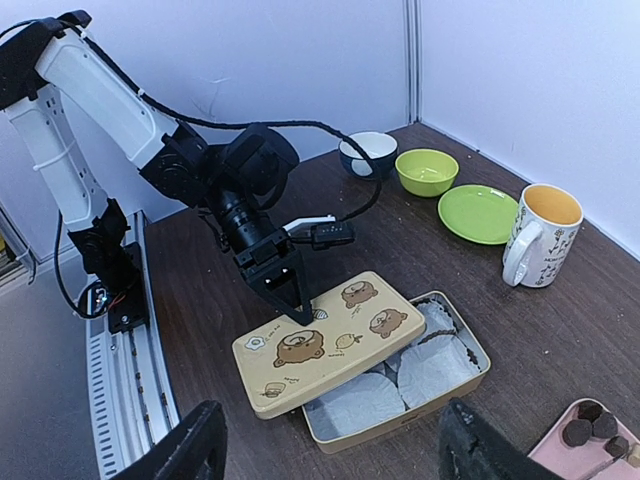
Q1. How far forward until the jaws are level with the tan bear-printed lid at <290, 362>?
A. 17.9 cm
B. 35.2 cm
A1. A

Q2. How far forward until the jaws are level with the chocolate at <576, 432>?
A. 8.0 cm
B. 13.8 cm
C. 4.6 cm
A2. A

Q3. How far forward until the jaws are level with the pink plastic tray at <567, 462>?
A. 5.9 cm
B. 8.6 cm
C. 2.8 cm
D. 4.1 cm
A3. A

